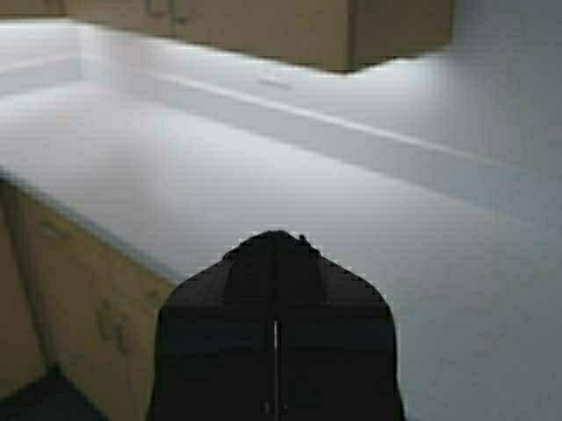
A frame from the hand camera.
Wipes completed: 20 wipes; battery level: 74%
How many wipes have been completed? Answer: 20 wipes
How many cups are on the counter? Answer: There are no cups on the counter.
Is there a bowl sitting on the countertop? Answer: No, there isn't.
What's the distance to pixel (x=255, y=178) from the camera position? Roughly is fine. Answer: 1.3 m
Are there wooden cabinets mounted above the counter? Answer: Yes, wood-coloured cabinets are mounted on the wall above the counter.
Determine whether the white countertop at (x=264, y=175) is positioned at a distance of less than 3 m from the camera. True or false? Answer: true
